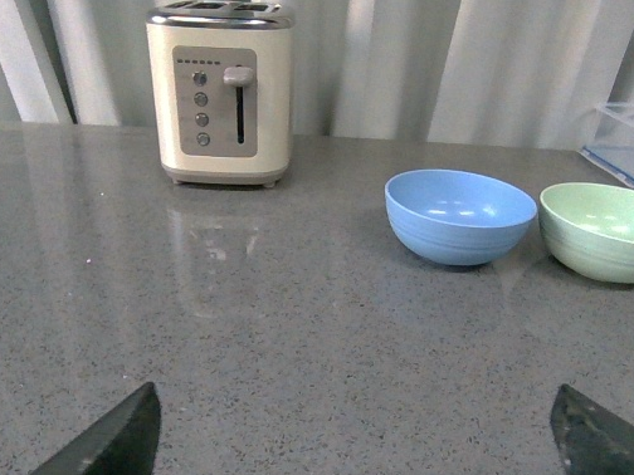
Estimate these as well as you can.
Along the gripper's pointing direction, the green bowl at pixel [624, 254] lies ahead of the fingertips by 10.8 inches.
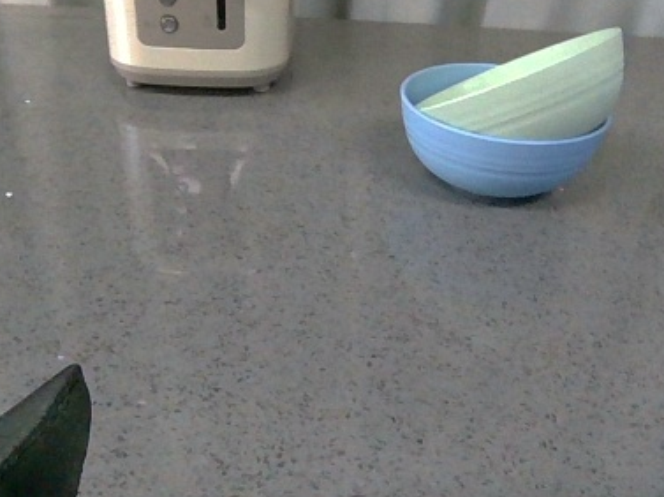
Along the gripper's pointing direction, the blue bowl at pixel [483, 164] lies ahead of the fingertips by 12.1 inches.
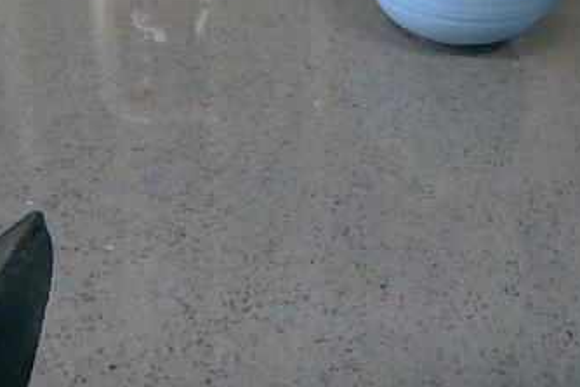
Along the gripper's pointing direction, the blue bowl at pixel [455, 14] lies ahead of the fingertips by 11.9 inches.
